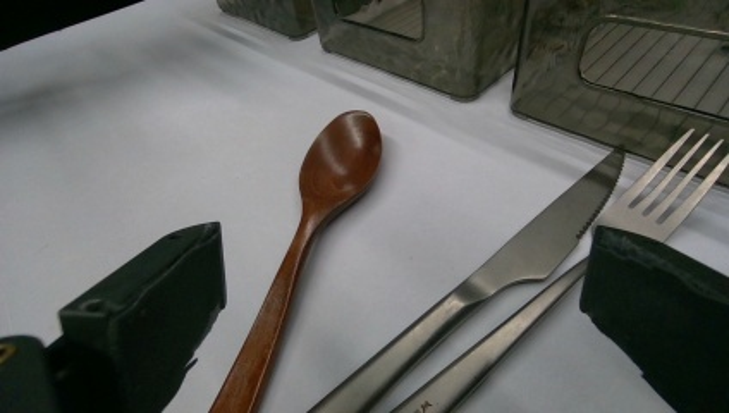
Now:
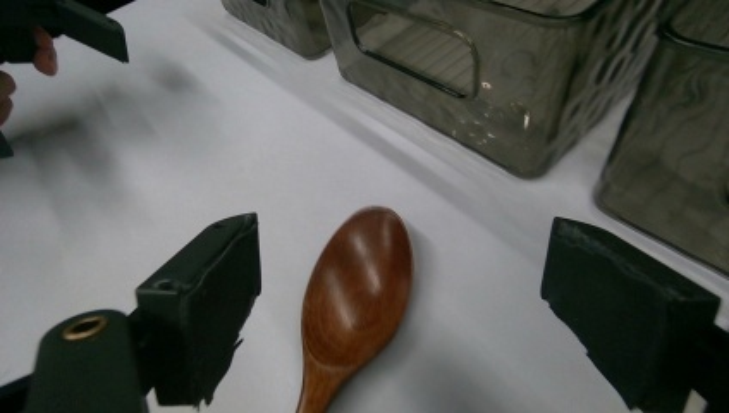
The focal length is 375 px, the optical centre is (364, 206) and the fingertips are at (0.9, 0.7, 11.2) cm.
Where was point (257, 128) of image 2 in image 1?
[253, 84]
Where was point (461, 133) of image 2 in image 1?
[417, 73]
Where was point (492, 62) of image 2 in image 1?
[434, 7]
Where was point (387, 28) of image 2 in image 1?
out of view
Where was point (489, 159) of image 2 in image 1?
[437, 90]
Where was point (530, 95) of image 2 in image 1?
[461, 28]
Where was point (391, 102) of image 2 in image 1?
[362, 61]
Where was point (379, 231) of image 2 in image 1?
[358, 119]
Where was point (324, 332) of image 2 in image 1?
[319, 176]
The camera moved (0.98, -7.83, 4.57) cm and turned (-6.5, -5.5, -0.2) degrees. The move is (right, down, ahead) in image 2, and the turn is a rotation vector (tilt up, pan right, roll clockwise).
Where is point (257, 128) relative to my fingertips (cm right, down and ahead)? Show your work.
In image 1: (253, 84)
Lens distortion: small
Corrected for the turn = (253, 84) rotated by (6.5, 5.5, 0.2) degrees = (288, 38)
Disparity in y = 38 − 128 = -90 px
Pixels from centre = 38 − 206 = -168 px
Depth = (focal length × move down − pixels from centre × move ahead) / disparity = (375 × (-7.83) − (-168) × 4.57) / (-90) = (-2936.25 − (-767.76)) / (-90) = -2168.49 / (-90) = 24.1 cm
Right of the camera = (x − centre x) × depth / focal length = (257 − 364) × 24.1 / 375 = -6.9 cm
Down from the camera = (y − centre y) × depth / focal length = (128 − 206) × 24.1 / 375 = -5.0 cm
From the fingertips = (right, down, depth) − fingertips = (-6.9, -5.0, 24.1) − (0.9, 0.7, 11.2) = (-7.8, -5.7, 12.9) cm
Would closing now pinch that exact spot? no
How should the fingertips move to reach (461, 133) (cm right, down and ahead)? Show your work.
In image 1: (417, 73)
Lens distortion: small
Corrected for the turn = (417, 73) rotated by (6.5, 5.5, 0.2) degrees = (459, 20)
Disparity in y = 20 − 133 = -113 px
Pixels from centre = 20 − 206 = -186 px
Depth = (focal length × move down − pixels from centre × move ahead) / disparity = (375 × (-7.83) − (-186) × 4.57) / (-113) = (-2936.25 − (-850.02)) / (-113) = -2086.23 / (-113) = 18.5 cm
Right of the camera = (x − centre x) × depth / focal length = (461 − 364) × 18.5 / 375 = 4.8 cm
Down from the camera = (y − centre y) × depth / focal length = (133 − 206) × 18.5 / 375 = -3.6 cm
From the fingertips = (right, down, depth) − fingertips = (4.8, -3.6, 18.5) − (0.9, 0.7, 11.2) = (3.9, -4.3, 7.3) cm
Would closing now pinch that exact spot? no
